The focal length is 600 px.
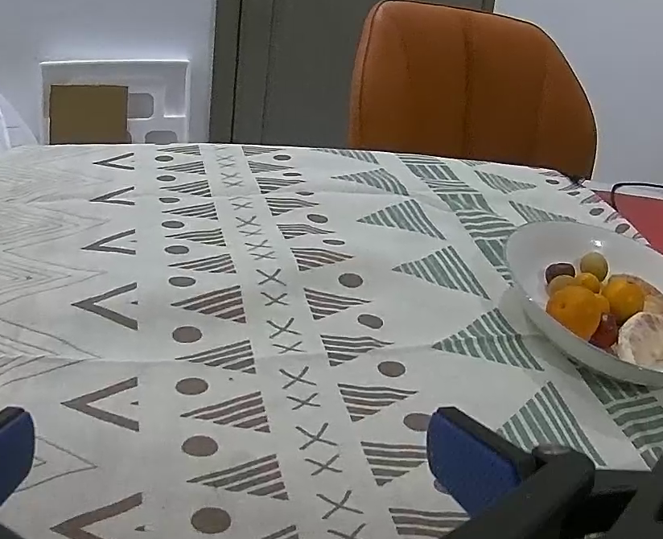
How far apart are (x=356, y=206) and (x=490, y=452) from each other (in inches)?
18.16

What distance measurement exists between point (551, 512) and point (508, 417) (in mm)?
296

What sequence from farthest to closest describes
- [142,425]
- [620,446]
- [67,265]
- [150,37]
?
[150,37] → [67,265] → [620,446] → [142,425]

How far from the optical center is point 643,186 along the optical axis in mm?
803

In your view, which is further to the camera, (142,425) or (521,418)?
(521,418)

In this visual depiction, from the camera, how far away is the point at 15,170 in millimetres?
542

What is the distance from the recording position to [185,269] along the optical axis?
427 mm

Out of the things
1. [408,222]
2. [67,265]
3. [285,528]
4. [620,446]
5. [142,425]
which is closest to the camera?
[285,528]

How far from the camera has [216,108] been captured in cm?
182.2

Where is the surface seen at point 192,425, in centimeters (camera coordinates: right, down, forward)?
(-7.4, 8.5, 31.3)

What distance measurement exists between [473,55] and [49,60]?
51.55 inches

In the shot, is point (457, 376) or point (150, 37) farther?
point (150, 37)

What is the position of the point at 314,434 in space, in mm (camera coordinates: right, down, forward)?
(-8, 91, 324)

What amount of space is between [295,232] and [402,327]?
13.0 centimetres

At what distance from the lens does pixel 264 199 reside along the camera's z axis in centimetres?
54.4

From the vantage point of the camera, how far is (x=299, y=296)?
1.404 feet

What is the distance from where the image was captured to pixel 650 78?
46.72 inches

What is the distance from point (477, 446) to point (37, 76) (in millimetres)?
1885

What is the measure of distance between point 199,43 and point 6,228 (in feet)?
4.671

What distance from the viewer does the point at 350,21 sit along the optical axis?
5.803 feet

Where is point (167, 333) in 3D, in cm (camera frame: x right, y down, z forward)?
(-10.5, 4.2, 37.5)

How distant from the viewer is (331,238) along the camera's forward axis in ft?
1.639

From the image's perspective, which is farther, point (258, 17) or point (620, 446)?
point (258, 17)
